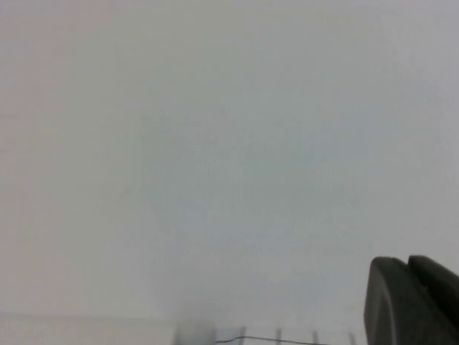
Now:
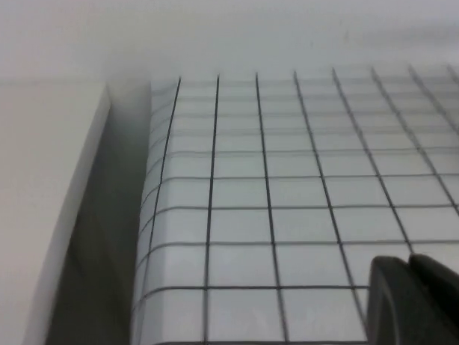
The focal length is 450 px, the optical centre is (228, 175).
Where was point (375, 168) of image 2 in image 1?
out of view
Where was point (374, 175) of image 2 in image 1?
out of view
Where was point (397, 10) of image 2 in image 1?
hidden
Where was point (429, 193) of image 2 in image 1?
out of view
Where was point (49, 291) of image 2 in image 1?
out of view
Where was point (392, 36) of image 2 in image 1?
hidden
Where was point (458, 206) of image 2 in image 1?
out of view
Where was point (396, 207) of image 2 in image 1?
out of view
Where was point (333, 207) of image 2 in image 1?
out of view
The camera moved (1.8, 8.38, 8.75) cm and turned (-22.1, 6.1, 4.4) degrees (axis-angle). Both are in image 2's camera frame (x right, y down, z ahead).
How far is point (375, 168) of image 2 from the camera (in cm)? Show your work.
Match in image 1: out of view, so can't triangulate
Depth by eye ~ 40.5 cm
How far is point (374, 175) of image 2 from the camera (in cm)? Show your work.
Match in image 1: out of view, so can't triangulate
Depth by eye ~ 39.7 cm
